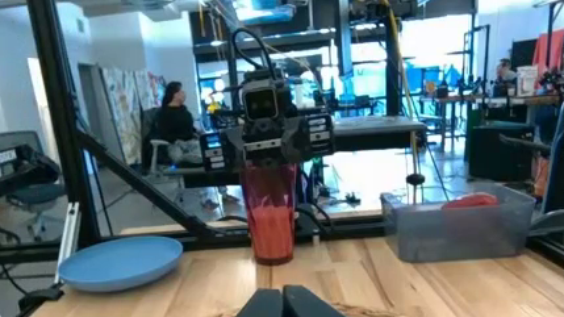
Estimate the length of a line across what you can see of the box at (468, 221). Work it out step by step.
Real size ≈ 17.7 cm
Edge pixels: (397, 226), (531, 218)
Apparent size = sqrt((531 - 397)^2 + (226 - 218)^2) = 134 px
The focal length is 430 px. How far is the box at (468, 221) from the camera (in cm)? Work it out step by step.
Distance from the camera = focal length * real size / apparent size = 430 * 17.7 / 134 = 56.8 cm
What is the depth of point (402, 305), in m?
0.512
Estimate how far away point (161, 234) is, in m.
0.826
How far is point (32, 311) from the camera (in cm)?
59.8
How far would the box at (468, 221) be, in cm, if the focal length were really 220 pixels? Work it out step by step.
Distance from the camera = focal length * real size / apparent size = 220 * 17.7 / 134 = 29.1 cm
